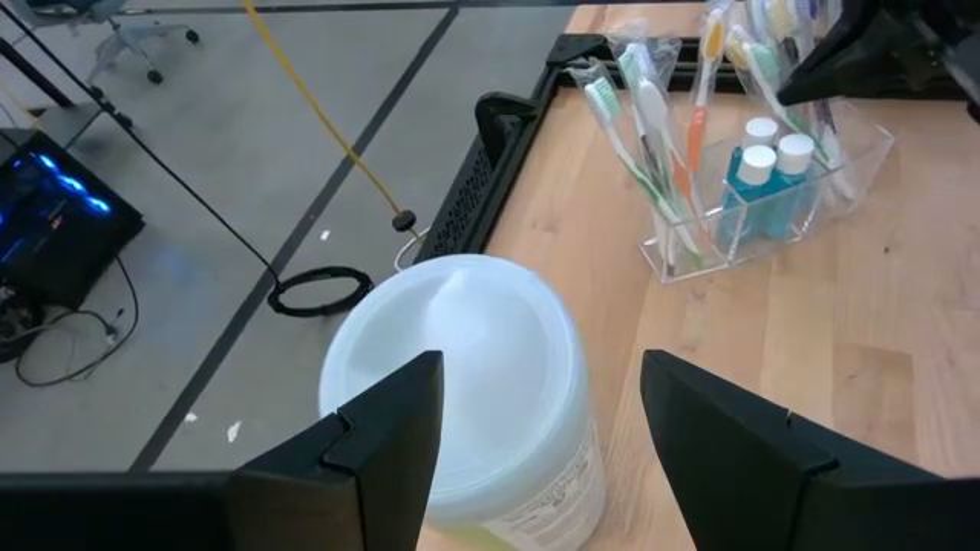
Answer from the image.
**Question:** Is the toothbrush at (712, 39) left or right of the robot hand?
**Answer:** Right, as far as I can tell.

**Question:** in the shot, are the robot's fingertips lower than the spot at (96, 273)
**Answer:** Yes.

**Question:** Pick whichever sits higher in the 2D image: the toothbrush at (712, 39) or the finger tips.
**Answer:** In the 2D image, the toothbrush at (712, 39) appears higher than the finger tips.

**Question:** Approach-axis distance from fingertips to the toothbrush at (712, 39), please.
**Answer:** Estimated 245 millimeters.

